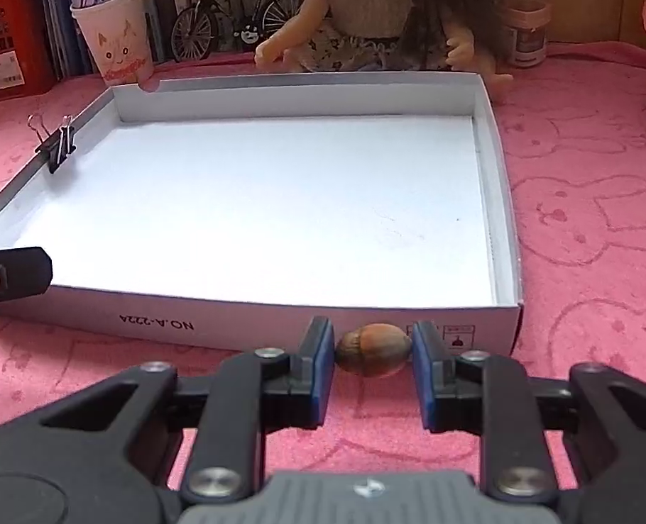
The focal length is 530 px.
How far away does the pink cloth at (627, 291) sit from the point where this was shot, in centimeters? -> 23.1 centimeters
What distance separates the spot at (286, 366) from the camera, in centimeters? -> 10.4 centimeters
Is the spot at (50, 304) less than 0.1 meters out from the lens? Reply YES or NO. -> NO
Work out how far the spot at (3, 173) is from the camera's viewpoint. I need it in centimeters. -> 39.5 centimeters
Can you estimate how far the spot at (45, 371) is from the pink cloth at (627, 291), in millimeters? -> 289 millimeters
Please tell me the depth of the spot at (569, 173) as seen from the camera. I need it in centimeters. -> 31.0 centimeters
